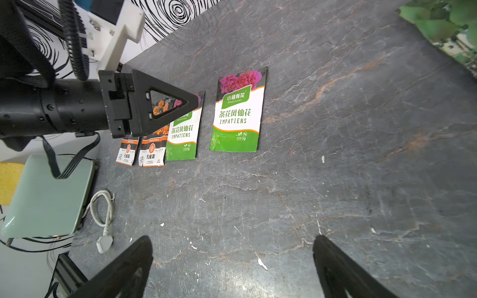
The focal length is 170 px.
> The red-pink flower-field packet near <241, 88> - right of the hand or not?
yes
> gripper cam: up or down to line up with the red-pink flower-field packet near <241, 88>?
up
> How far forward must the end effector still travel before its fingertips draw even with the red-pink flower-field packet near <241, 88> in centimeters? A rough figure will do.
26
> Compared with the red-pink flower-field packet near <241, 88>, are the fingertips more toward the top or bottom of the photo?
bottom
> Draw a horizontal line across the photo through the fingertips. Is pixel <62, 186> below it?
no
